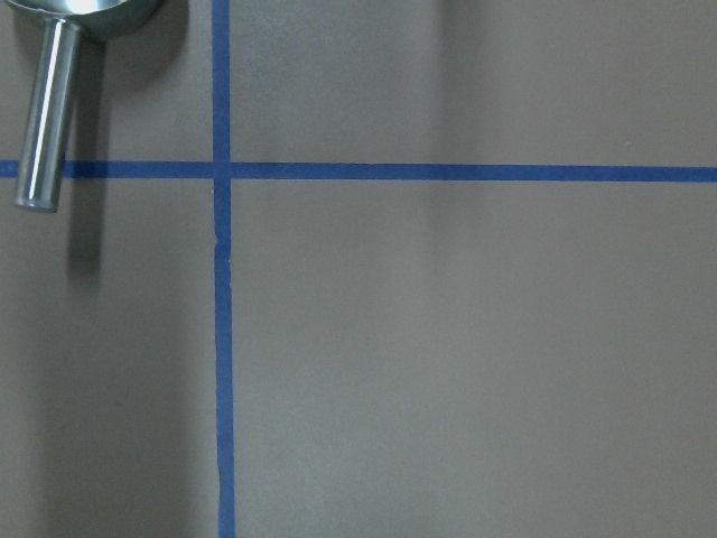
Estimate depth: the spot at (525, 457). No need to be exact.

33 cm

distance camera the spot at (363, 67)
No need to be exact.

32 cm

Range to the spot at (260, 249)? No need to be exact.

31 cm

Is the spot at (176, 417) more distant from the camera than 70 cm?

no

Please compute the straight-line distance between the spot at (17, 316) and the spot at (363, 67). No need to be exact.

25 cm

What depth does the camera see the spot at (17, 316) at? No need to be exact.

30 cm

Find out if the spot at (297, 225) is farther than 55 cm from the camera

no

